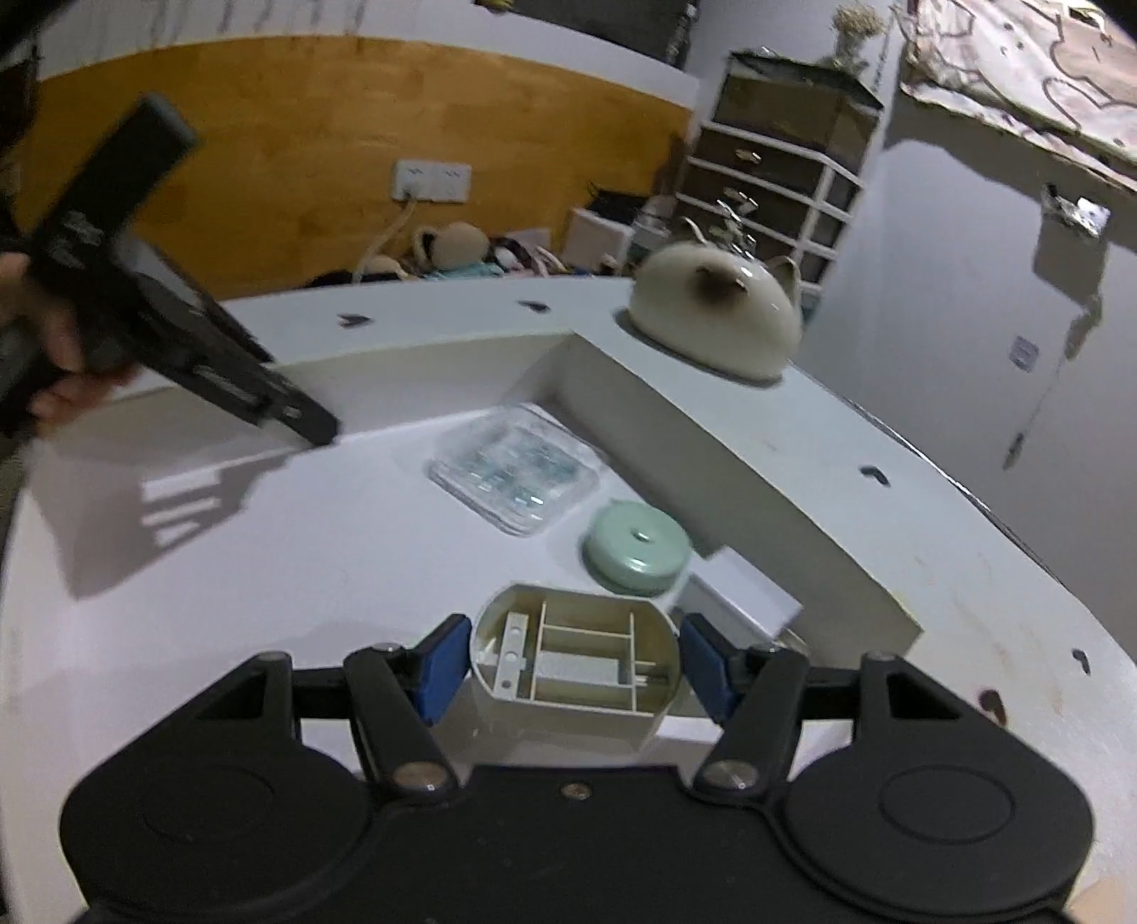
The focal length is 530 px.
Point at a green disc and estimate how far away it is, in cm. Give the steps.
Position in the image: (637, 546)
Edge pixels: (589, 524), (680, 575)
Apparent size = √((680 − 589)² + (575 − 524)²) = 104 px
Real size ≈ 4.7 cm
Distance from the camera = focal length × real size ÷ apparent size = 530 × 4.7 ÷ 104 = 24.0 cm
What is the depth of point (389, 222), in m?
0.933
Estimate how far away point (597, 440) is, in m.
0.321
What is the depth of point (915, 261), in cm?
84.8
